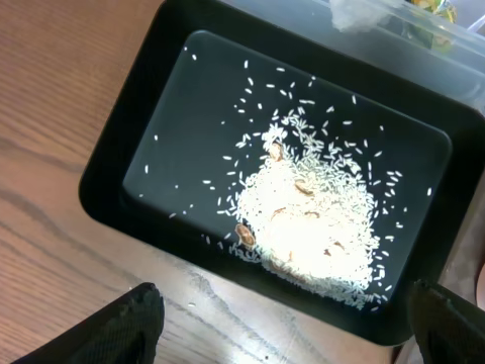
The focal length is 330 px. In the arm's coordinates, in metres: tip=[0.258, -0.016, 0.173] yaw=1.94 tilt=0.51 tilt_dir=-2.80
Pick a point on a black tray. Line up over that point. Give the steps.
Black tray: pixel (173, 106)
Spot straight below the gripper: (276, 235)
Gap right in the image ≈ -0.091 m
Gap up in the image ≈ 0.108 m
Image right, in the arm's axes = (cos(yaw), sin(yaw)) = (cos(1.94), sin(1.94)) = (-0.361, 0.933)
Image up, in the arm's axes = (-sin(yaw), cos(yaw)) = (-0.933, -0.361)
Move = gap right · image right + gap up · image up = -0.091 · (-0.361, 0.933) + 0.108 · (-0.933, -0.361) = (-0.068, -0.124) m
Goal = tip + move = (0.258, -0.016) + (-0.068, -0.124) = (0.190, -0.140) m
Distance to move = √((-0.068)² + (-0.124)²) = 0.141 m
Already lined up (within 0.02 m)? 0.141 ≥ 0.02, so no
